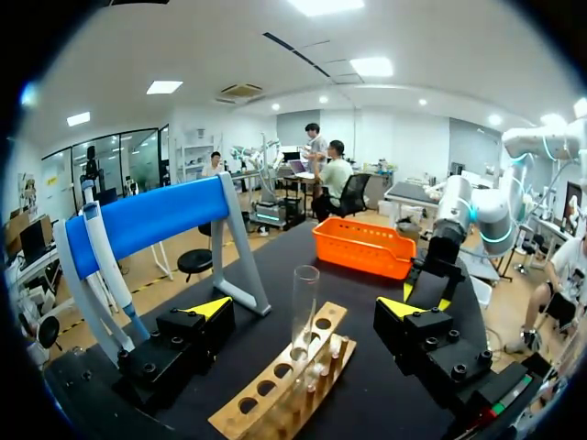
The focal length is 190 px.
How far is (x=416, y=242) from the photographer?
206.5 centimetres

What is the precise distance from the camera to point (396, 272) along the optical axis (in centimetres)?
45.9

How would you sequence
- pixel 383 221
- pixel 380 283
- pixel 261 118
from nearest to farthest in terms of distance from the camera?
pixel 380 283 < pixel 383 221 < pixel 261 118

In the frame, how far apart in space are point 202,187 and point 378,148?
5123mm

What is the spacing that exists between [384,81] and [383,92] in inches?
15.95

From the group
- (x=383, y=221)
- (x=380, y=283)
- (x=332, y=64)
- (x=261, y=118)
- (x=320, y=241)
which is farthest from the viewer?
(x=261, y=118)

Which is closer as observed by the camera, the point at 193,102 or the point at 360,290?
the point at 360,290

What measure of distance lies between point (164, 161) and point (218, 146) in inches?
71.08

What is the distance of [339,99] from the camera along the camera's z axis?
3925 millimetres

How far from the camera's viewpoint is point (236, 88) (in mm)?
3070

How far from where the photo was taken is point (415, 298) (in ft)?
1.281

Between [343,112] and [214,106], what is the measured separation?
11.677 ft

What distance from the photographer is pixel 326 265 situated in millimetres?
540

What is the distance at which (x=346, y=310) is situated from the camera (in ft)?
0.883

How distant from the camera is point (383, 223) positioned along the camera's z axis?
315.9 cm

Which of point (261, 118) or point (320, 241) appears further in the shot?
point (261, 118)

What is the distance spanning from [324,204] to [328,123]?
149.94 inches

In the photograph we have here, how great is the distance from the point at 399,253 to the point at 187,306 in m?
0.604

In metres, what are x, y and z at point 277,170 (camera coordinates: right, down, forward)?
(-0.420, -0.985, 3.136)

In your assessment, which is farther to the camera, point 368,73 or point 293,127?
point 293,127

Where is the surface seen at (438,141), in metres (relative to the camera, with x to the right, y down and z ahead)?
(3.497, -2.248, 3.734)

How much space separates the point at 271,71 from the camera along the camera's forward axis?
2464 mm

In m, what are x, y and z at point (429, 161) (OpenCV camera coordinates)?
(3.280, -1.738, 4.045)
